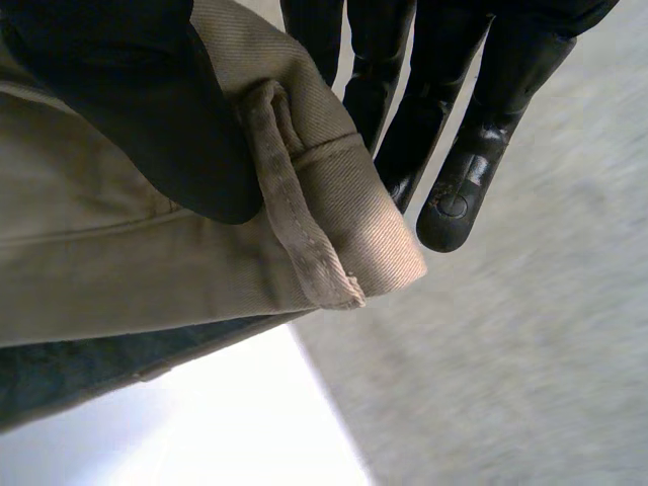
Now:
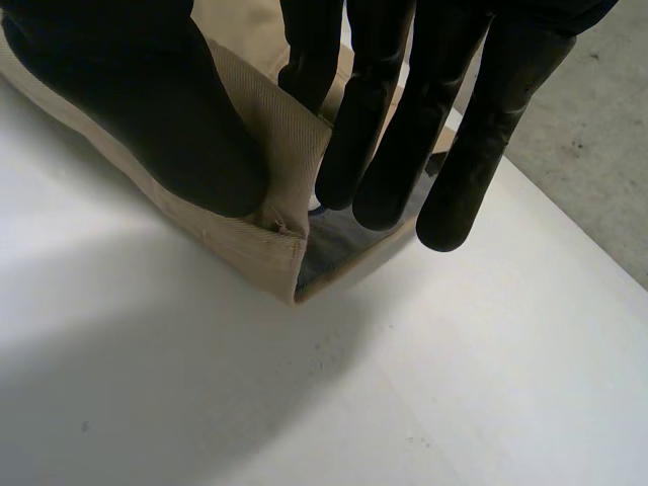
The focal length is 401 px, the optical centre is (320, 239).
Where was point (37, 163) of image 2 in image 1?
out of view
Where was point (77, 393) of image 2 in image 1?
out of view
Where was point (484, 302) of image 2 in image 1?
[126, 448]
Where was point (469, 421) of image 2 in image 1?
out of view
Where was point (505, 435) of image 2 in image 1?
out of view
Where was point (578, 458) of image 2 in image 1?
out of view
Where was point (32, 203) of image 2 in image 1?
out of view
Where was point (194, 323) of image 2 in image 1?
out of view
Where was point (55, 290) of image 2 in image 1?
out of view
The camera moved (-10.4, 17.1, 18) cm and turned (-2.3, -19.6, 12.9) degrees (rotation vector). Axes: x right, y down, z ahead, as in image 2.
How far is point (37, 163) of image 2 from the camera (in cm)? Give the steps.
In image 1: out of view, so can't triangulate
Depth by eye ≈ 14.1 cm
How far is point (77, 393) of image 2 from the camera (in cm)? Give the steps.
In image 1: out of view, so can't triangulate
Depth by eye ≈ 10.0 cm
